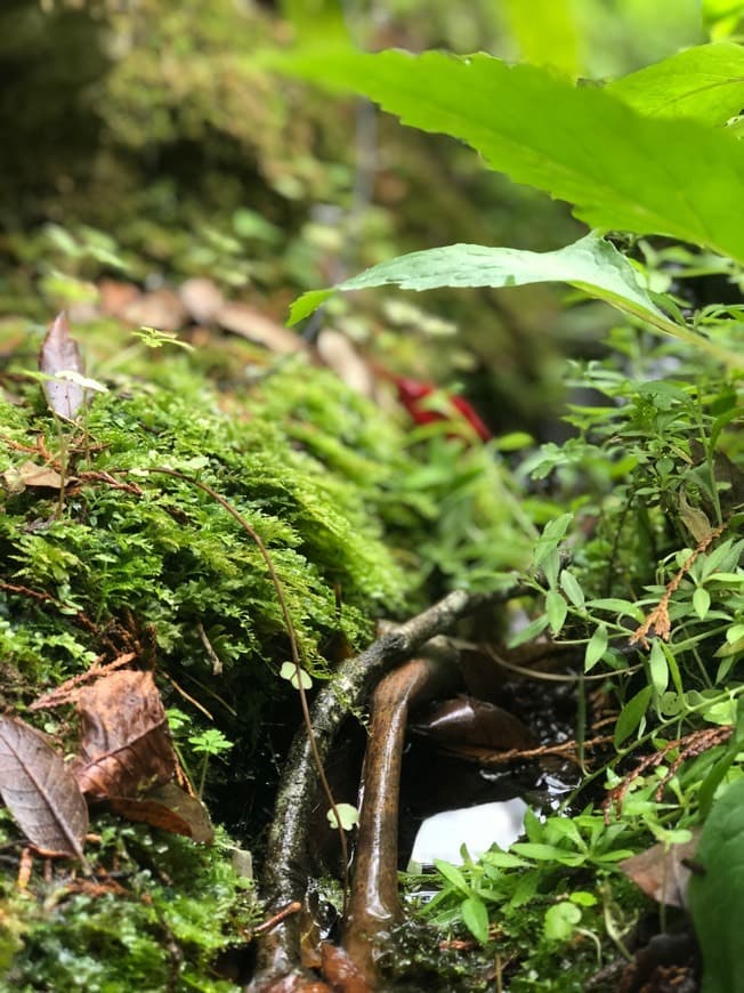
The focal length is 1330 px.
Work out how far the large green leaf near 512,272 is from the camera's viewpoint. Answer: 14 inches or so.
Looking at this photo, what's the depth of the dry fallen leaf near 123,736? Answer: Roughly 14 inches.
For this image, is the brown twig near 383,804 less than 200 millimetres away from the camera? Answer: No
